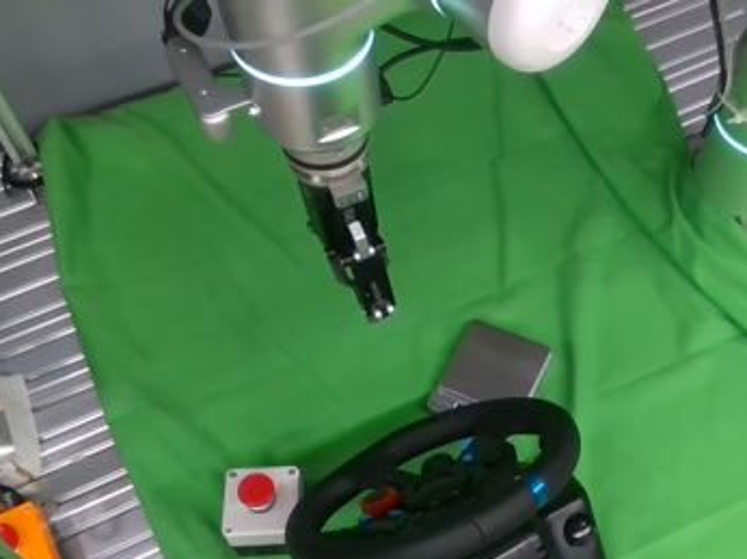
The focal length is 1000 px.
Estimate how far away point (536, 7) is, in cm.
60.6
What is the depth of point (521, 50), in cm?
63.0
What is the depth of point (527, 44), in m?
0.626
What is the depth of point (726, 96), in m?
1.052
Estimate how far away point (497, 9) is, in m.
0.614
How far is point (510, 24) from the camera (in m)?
0.615
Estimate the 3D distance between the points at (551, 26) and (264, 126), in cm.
23.8
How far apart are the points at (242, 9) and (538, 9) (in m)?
0.188
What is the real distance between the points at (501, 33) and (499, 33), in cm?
0.2
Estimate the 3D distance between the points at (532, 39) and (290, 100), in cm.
18.3
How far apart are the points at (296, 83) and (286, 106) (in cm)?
2.7
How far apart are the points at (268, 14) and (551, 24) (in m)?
0.177
